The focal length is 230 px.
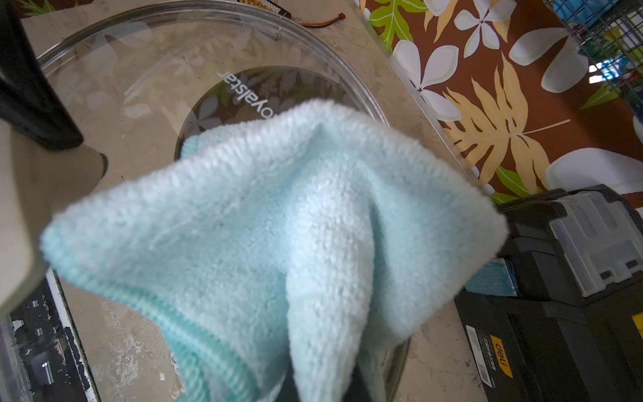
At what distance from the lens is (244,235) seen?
0.06 m

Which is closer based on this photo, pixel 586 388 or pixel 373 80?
pixel 586 388

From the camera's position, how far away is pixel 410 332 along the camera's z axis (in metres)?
0.08

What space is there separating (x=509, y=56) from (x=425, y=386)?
1.744 feet

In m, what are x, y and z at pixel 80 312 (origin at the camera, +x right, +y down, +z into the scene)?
(-0.342, 0.149, 0.322)

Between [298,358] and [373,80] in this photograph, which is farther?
[373,80]

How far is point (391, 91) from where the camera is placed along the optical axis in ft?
1.70

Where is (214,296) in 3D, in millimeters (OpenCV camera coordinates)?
(-30, 26, 65)

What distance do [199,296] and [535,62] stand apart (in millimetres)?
524

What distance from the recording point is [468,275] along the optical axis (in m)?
0.07

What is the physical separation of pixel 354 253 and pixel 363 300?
13 millimetres

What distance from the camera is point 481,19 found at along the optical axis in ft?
1.27

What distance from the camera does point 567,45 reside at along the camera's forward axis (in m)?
0.32

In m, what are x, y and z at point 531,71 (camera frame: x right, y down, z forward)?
(0.341, -0.194, 0.363)

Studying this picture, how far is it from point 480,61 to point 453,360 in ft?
1.65

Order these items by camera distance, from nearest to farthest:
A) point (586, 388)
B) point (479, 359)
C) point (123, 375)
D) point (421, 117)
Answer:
point (586, 388) → point (123, 375) → point (479, 359) → point (421, 117)

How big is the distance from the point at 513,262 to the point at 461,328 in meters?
0.18

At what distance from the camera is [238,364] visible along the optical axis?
2.65 inches

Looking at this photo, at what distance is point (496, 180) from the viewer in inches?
19.17

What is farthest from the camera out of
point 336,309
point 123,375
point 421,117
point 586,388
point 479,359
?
point 421,117

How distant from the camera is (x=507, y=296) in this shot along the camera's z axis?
29.8cm

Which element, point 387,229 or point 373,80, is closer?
point 387,229

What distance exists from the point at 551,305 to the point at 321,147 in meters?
0.35
